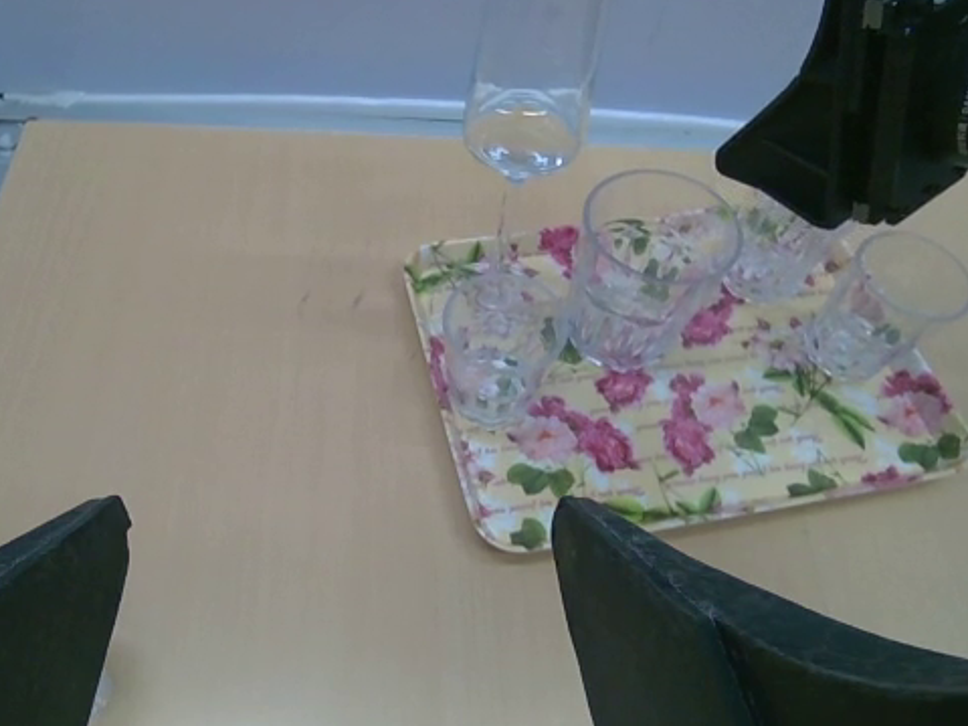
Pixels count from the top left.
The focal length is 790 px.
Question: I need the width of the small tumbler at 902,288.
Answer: Around 5.8 centimeters

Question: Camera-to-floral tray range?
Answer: Around 45.5 centimeters

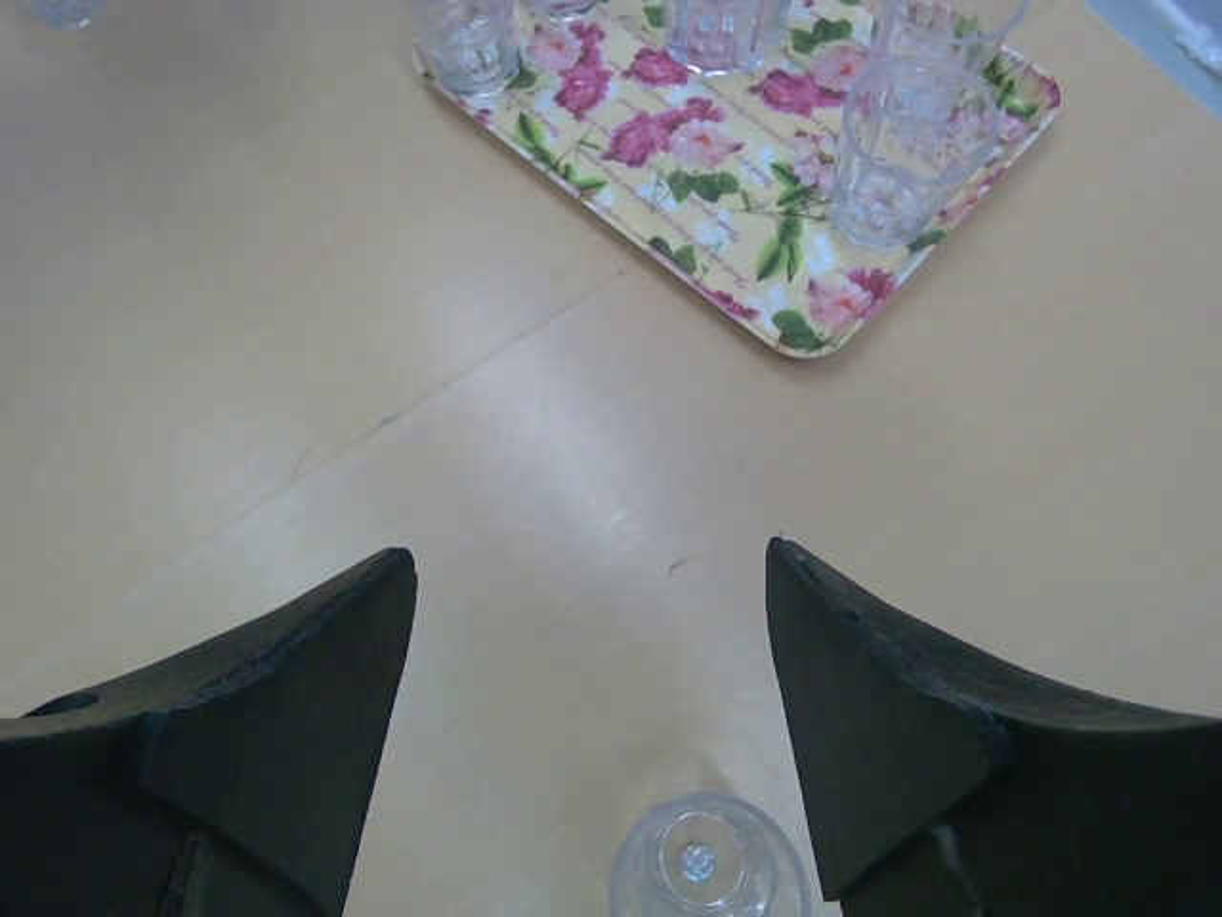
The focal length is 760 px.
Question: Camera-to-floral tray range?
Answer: Around 39.5 centimeters

